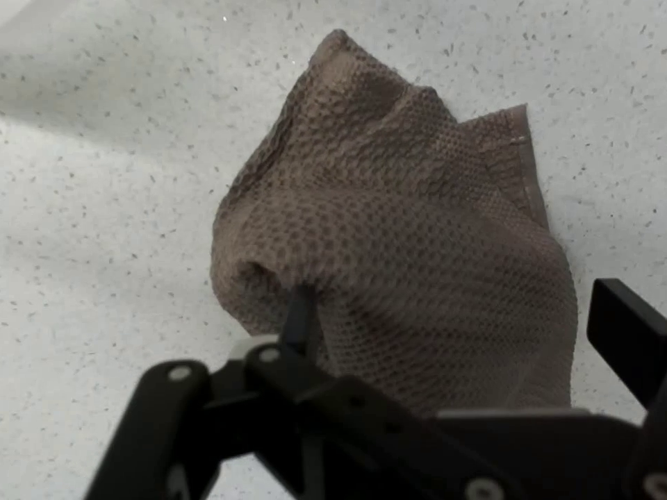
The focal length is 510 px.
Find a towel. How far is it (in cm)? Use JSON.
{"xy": [383, 209], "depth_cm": 19.6}
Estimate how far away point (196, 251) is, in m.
0.266
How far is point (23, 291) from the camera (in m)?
0.275
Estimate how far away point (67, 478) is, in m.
0.328
